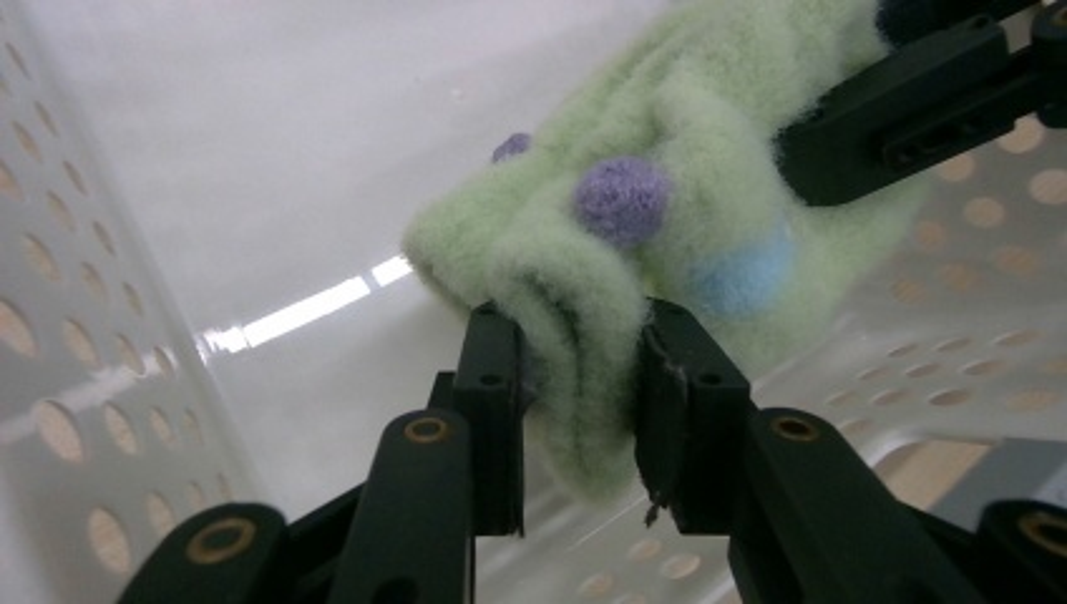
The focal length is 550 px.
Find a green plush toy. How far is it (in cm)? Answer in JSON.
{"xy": [632, 207], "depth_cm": 8.6}
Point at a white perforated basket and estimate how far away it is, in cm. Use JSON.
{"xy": [235, 134], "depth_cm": 15.0}
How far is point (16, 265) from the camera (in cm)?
8.1
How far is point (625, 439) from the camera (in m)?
0.096
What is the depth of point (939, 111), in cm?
8.9
